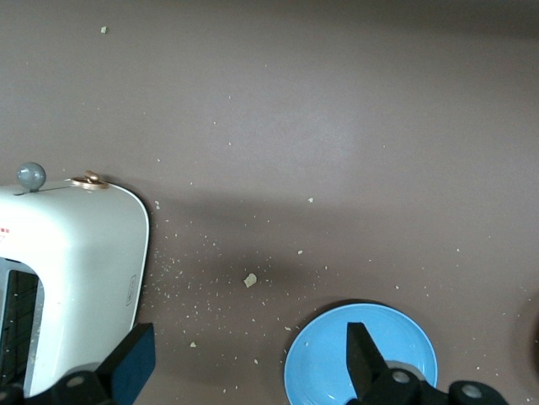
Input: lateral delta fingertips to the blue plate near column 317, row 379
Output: right: 71mm
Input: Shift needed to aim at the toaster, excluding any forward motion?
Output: left: 158mm, then up: 29mm
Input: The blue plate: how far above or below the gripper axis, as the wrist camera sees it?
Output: down: 196mm
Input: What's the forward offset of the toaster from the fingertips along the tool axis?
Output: 113mm
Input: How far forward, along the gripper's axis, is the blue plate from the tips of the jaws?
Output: 260mm
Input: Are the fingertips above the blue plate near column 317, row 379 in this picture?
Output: yes
